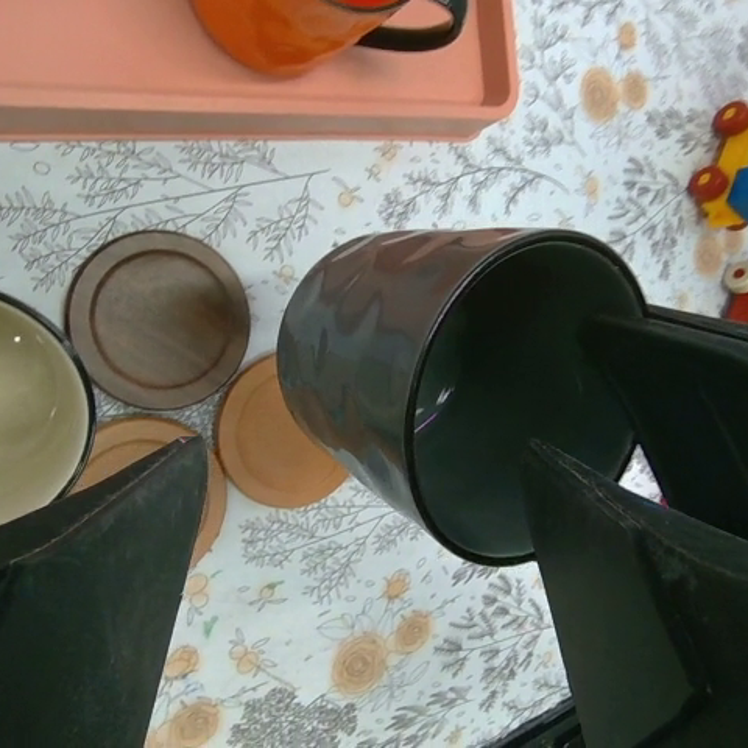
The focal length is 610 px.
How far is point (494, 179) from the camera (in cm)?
40.7
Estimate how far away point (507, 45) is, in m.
0.35
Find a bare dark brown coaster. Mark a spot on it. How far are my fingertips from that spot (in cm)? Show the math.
Where the fingertips would meet: at (364, 453), depth ≈ 14.9 cm
Bare dark brown coaster: at (158, 320), depth ≈ 30.4 cm
Forward = object depth - fingertip depth = 30.4 - 14.9 = 15.5 cm
Right of the fingertips ≈ -10.4 cm
Down from the fingertips ≈ -4.8 cm
Straight-line distance = √(forward² + right² + down²) = √(15.5² + (-10.4)² + (-4.8)²) = 19.3 cm
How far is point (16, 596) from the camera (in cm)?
6.9
